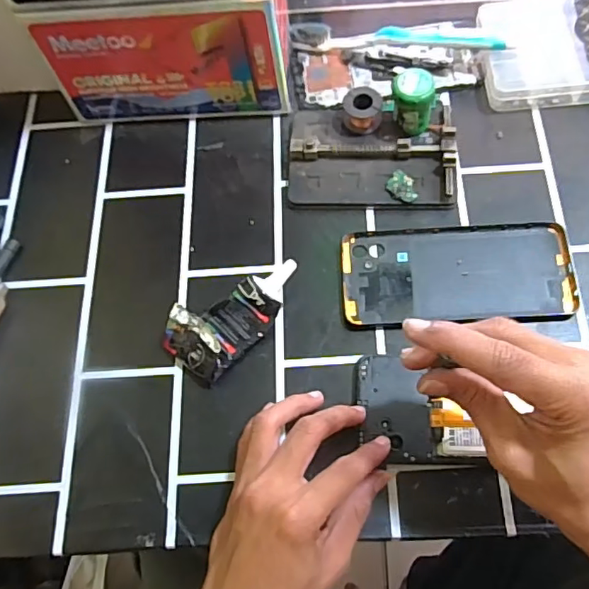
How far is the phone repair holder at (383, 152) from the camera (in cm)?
42.0
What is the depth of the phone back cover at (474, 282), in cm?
39.1
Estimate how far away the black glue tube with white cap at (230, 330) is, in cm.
37.3
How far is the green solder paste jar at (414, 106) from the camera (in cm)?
41.3
